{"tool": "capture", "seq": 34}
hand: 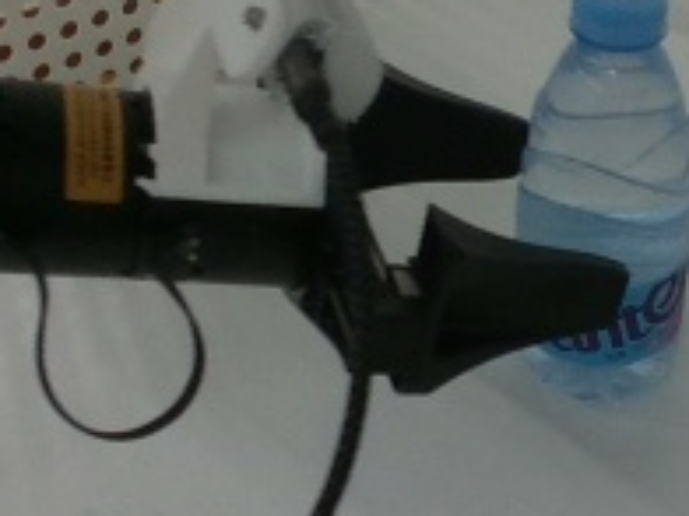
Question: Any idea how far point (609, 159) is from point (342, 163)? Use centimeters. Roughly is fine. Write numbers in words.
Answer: twelve centimetres

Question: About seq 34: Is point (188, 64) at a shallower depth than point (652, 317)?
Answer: yes

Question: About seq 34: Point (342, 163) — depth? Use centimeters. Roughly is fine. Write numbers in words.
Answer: forty-five centimetres

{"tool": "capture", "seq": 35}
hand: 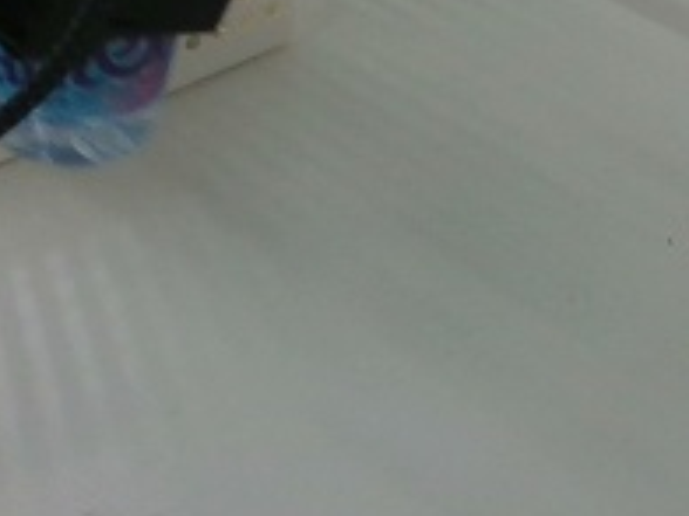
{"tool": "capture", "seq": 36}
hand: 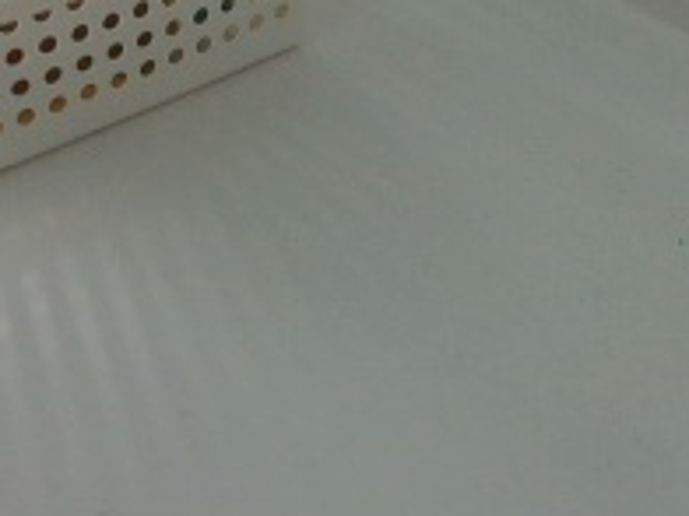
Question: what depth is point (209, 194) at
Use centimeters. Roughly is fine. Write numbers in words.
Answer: seventy-one centimetres

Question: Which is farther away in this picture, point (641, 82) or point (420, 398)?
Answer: point (641, 82)

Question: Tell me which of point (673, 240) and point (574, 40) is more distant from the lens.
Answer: point (574, 40)

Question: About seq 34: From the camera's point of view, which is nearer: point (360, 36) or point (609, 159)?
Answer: point (360, 36)

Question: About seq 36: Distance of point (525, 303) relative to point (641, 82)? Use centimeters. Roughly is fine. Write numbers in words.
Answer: seventeen centimetres

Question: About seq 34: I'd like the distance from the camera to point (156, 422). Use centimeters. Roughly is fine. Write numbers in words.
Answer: sixty centimetres

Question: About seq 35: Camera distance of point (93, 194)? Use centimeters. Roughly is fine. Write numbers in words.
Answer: seventy-one centimetres

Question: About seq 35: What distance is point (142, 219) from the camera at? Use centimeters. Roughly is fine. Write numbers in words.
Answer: sixty-nine centimetres

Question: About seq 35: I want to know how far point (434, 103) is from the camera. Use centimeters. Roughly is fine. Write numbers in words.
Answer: seventy-five centimetres

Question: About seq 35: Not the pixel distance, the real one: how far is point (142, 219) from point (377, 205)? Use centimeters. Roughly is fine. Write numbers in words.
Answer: ten centimetres

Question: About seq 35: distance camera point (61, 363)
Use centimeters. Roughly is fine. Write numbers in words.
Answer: sixty-three centimetres

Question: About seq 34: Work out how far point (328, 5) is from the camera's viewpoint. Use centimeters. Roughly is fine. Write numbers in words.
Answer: forty-four centimetres

